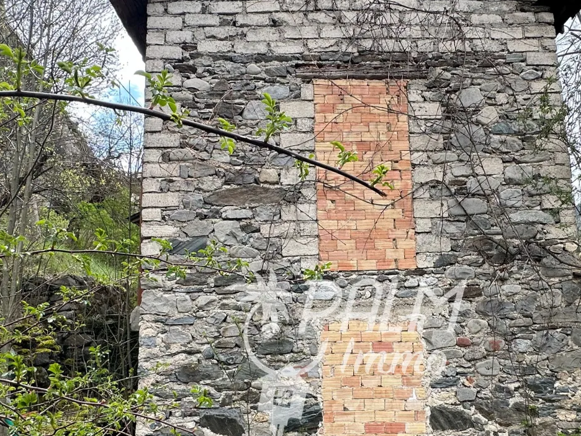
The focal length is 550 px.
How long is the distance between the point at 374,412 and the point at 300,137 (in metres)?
2.76

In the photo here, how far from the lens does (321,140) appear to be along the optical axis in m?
5.55

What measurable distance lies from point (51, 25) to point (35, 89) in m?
2.60

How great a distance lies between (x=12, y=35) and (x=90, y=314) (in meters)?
3.76

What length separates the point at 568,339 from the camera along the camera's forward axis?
4.94m

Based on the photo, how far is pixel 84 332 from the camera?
7.54m

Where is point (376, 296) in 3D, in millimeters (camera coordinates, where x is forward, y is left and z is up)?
(5185, -844, -767)

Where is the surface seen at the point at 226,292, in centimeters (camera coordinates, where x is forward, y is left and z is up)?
(530, 58, -73)

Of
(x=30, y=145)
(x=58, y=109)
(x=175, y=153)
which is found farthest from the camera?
(x=30, y=145)

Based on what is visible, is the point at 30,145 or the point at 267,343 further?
the point at 30,145

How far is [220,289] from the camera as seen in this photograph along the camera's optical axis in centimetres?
531

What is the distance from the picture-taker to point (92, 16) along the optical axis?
370 inches

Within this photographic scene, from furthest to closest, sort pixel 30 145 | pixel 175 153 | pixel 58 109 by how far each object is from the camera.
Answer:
pixel 30 145 → pixel 175 153 → pixel 58 109

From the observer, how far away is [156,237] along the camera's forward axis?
5.47m

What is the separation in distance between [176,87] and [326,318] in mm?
2701

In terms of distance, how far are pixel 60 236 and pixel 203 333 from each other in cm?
291

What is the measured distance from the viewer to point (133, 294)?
768cm

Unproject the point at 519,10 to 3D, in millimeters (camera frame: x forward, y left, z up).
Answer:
(5676, -2402, 2135)

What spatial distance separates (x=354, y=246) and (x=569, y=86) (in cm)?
325

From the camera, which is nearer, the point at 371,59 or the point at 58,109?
the point at 58,109

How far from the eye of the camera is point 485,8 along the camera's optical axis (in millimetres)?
5722

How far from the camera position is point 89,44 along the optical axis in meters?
9.48

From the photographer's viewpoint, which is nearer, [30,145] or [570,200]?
[570,200]
